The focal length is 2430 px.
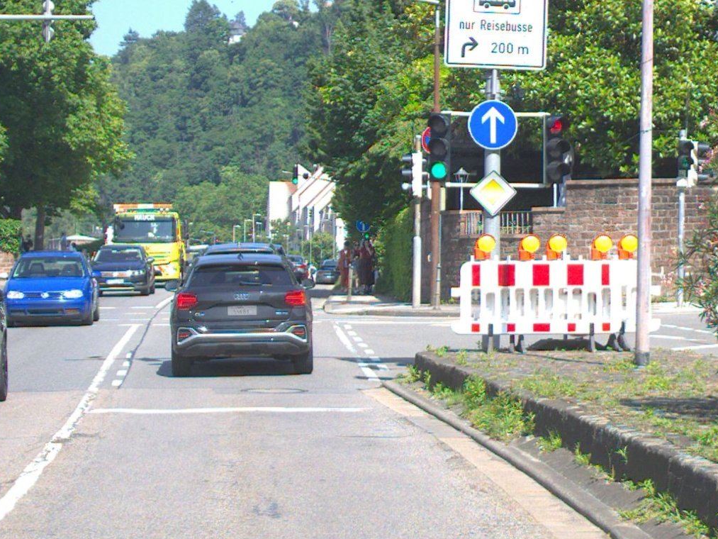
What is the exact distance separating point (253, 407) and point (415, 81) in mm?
42592

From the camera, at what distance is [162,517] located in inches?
569

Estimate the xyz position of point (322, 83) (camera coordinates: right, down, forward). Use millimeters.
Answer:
(-1122, -5755, 75881)

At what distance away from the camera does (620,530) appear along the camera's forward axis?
44.7 feet

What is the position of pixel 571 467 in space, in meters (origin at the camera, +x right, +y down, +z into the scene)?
(1.48, 1.37, 16.90)

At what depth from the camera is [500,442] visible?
19.5 meters

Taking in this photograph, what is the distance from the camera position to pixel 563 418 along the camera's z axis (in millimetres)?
18934

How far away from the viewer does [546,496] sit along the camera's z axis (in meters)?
15.6

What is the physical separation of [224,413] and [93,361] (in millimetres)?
9640

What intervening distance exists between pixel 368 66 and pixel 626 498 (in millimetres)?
53348

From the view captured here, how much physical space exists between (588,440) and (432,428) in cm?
388

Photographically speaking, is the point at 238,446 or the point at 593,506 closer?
the point at 593,506

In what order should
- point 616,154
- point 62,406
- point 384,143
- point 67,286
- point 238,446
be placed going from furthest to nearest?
point 384,143, point 616,154, point 67,286, point 62,406, point 238,446

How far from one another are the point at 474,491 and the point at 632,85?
34.3 meters

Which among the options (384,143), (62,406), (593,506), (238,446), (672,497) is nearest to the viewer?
(672,497)

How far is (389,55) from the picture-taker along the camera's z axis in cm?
6852

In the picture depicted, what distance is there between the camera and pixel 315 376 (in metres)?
29.1

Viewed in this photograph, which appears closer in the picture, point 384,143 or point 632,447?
point 632,447

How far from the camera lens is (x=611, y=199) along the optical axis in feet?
161

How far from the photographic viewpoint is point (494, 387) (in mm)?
22461

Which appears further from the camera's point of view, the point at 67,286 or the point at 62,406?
the point at 67,286

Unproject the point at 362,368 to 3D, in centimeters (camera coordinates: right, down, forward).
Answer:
(4, 122, 3018)

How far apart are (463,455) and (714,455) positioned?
209 inches
